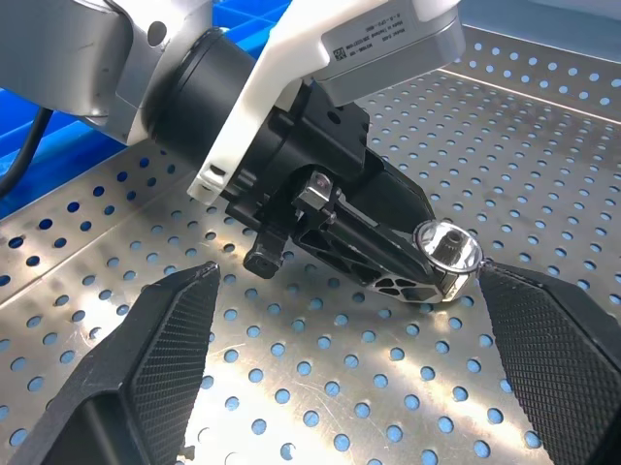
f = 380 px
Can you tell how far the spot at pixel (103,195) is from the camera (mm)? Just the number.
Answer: 244
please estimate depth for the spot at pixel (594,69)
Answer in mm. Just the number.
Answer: 308
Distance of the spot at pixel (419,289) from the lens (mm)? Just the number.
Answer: 180
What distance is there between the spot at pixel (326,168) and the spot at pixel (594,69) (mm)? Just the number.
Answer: 302
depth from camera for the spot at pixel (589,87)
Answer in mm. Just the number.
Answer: 317
